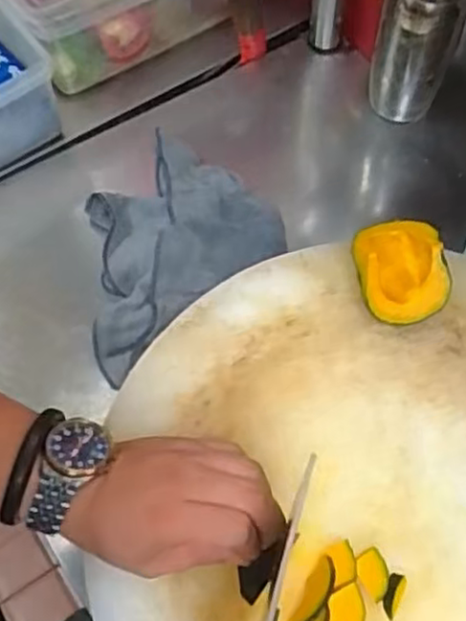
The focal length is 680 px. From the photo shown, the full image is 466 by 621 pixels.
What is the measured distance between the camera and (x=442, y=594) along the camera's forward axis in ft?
1.385

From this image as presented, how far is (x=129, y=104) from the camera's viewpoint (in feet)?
2.330

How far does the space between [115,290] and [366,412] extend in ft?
0.818

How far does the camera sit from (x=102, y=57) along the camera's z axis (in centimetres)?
69.6

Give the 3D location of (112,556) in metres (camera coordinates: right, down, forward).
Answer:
(-0.071, 0.146, 0.399)

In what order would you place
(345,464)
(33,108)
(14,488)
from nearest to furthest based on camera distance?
1. (14,488)
2. (345,464)
3. (33,108)

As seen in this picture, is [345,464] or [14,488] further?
[345,464]

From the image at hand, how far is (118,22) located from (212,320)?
0.327m

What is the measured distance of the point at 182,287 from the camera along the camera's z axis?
58.4 centimetres

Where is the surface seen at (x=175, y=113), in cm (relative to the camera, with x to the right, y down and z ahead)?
(-5.7, -19.8, 71.1)

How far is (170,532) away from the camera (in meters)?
0.382

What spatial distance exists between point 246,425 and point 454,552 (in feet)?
0.544

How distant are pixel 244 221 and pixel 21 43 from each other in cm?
28.6

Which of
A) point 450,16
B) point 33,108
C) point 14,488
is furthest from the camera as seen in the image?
point 33,108

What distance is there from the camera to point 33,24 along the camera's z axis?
674 millimetres

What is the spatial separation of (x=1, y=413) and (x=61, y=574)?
935 millimetres

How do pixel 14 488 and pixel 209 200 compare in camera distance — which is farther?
pixel 209 200

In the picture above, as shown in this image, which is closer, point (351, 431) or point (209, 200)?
point (351, 431)

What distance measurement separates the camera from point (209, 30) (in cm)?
72.8

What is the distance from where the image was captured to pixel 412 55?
24.62 inches

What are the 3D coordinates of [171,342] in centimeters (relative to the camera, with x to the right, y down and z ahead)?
(-4.4, 2.4, 50.0)

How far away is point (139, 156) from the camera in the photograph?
0.708 metres

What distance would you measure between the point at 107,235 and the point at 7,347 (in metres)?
0.138
